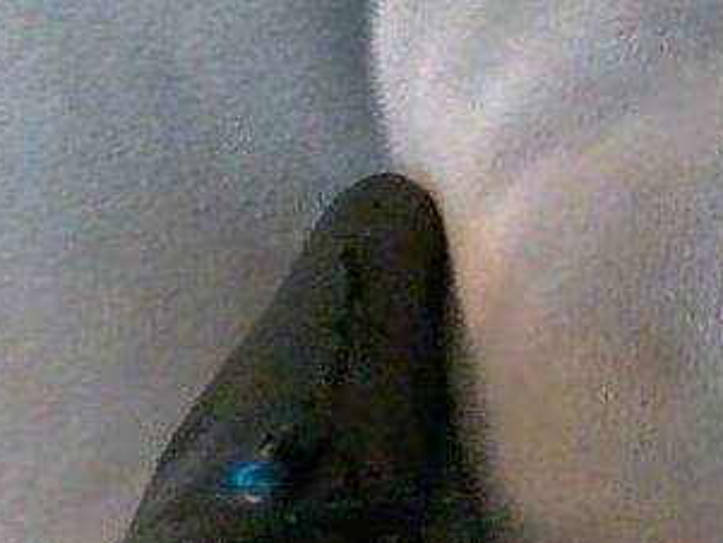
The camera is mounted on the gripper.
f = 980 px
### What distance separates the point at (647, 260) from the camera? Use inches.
~2.8 inches

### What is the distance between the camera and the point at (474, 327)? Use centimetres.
~8.1 centimetres

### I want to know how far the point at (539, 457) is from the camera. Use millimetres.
~75 millimetres

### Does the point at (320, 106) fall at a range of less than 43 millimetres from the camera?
nope

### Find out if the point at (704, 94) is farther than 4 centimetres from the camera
yep

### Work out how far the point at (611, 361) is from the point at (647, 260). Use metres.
~0.008 metres

